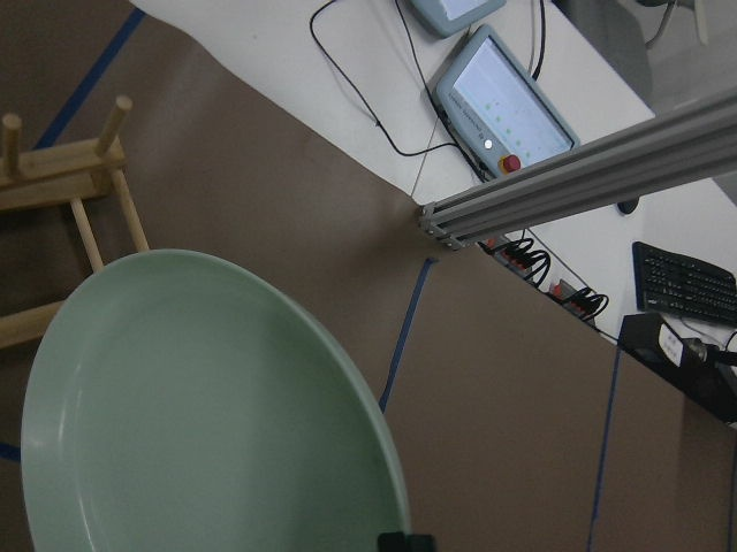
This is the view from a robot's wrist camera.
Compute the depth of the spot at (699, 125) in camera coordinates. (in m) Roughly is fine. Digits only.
0.39

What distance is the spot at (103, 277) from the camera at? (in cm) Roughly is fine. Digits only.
24

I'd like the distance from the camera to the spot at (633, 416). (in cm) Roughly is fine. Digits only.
84

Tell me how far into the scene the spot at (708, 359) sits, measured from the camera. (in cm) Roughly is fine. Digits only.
112

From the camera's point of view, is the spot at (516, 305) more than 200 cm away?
no

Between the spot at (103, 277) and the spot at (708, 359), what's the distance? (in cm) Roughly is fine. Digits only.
122

